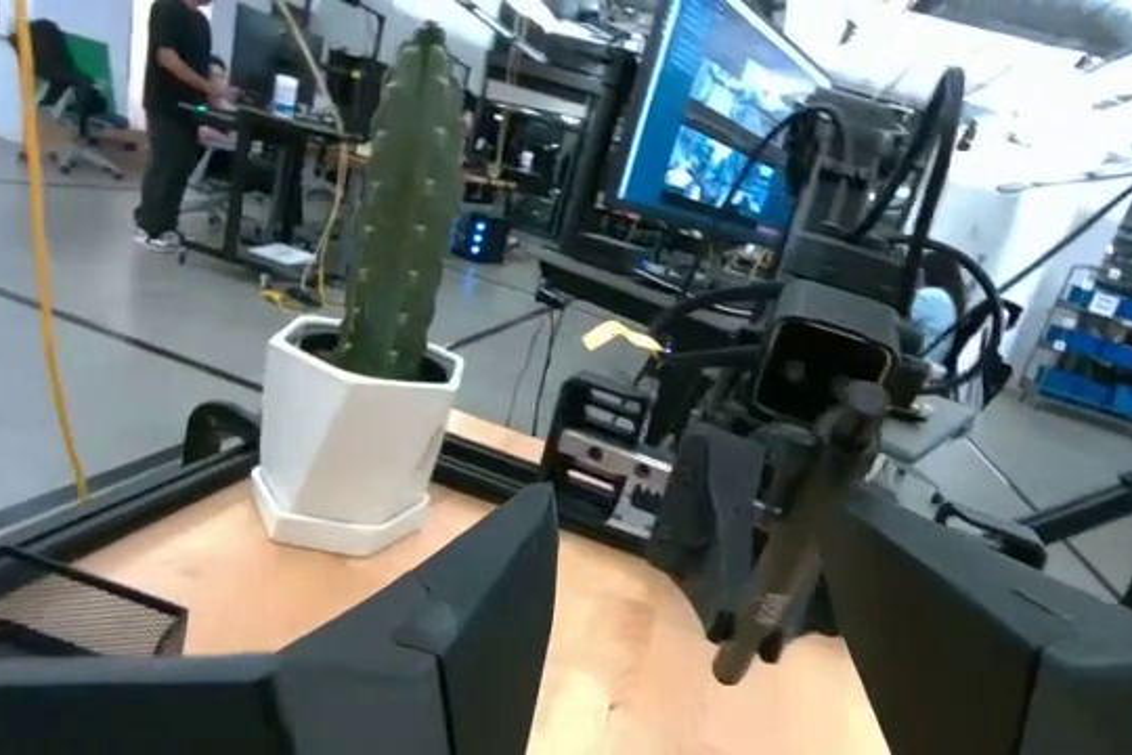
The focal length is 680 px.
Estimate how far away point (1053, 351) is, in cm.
539.7
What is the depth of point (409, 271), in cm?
46.6
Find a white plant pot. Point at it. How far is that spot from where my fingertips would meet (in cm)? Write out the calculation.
Where the fingertips would meet: pixel (682, 503), depth: about 11.0 cm
White plant pot: pixel (351, 426), depth: about 45.1 cm
Ahead = object depth - fingertip depth = 45.1 - 11.0 = 34.1 cm
Right of the fingertips: about -18.9 cm
Down from the fingertips: about 0.9 cm
Straight-line distance = sqrt(ahead^2 + right^2 + down^2) = sqrt(34.1^2 + (-18.9)^2 + 0.9^2) = 39.0 cm
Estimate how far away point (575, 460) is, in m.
0.283
